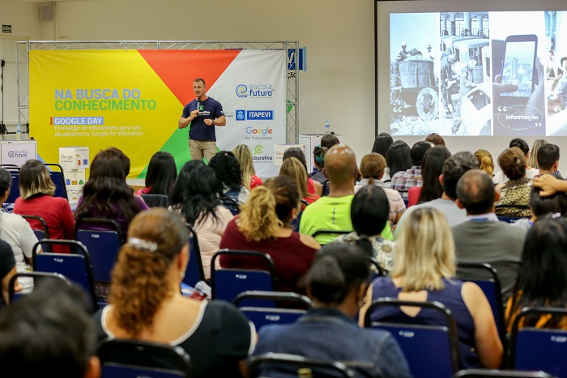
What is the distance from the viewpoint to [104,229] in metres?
4.61

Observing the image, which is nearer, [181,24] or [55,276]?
[55,276]

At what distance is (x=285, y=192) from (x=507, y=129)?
8.74 metres

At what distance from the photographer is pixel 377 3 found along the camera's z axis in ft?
38.9

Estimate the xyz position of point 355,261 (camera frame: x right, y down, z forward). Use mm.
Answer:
(227, 227, 2258)

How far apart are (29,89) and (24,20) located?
2.66m

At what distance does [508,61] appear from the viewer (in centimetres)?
1146

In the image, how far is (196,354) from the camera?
221 cm

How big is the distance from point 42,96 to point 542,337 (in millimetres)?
10472

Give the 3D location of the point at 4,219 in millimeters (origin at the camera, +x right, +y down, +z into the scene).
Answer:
(-1578, 172, 4074)

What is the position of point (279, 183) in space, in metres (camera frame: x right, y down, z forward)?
(-0.02, -0.03, 3.84)

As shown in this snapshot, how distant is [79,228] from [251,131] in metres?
6.64

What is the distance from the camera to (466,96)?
11664mm

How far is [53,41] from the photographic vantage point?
1106 centimetres

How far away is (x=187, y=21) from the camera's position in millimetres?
13000

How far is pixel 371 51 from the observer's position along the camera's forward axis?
12.4 m

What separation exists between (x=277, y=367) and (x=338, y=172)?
2.59 m

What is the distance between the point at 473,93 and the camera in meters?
11.6

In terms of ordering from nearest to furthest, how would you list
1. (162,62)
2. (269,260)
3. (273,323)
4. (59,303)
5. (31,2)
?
(59,303) → (273,323) → (269,260) → (162,62) → (31,2)

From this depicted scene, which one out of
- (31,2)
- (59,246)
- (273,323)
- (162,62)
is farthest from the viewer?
(31,2)

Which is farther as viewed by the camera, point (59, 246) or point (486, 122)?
point (486, 122)

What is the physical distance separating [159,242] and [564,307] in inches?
63.8

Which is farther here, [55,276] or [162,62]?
[162,62]
